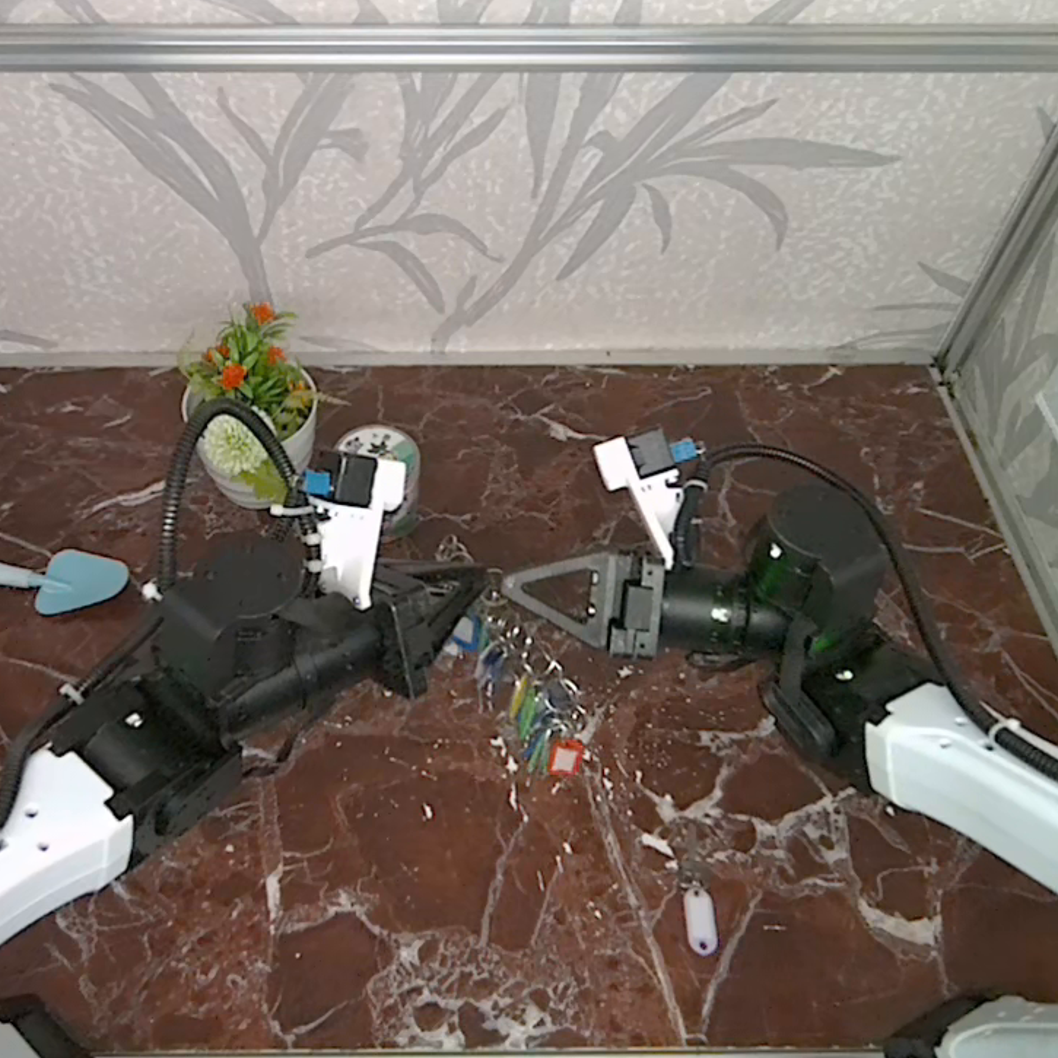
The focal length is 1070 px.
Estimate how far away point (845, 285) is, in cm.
121.8
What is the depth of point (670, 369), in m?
1.240
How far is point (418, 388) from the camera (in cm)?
122.0
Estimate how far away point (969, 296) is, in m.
1.215
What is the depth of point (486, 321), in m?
1.251
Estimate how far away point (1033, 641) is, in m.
1.013
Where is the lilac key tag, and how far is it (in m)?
(701, 918), 0.849 m
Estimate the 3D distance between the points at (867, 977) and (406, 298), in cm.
79.1
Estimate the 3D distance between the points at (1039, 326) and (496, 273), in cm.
58.1
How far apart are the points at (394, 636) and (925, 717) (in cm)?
29.7
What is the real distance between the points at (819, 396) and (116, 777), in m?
0.943
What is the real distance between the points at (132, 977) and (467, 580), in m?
0.419
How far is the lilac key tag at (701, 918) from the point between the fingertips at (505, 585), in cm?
34.8
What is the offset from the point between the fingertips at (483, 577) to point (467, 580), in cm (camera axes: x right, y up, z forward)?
-1.2, 0.0, -1.3
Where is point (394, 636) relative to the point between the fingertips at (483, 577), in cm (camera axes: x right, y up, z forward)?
-5.9, -2.5, -8.6
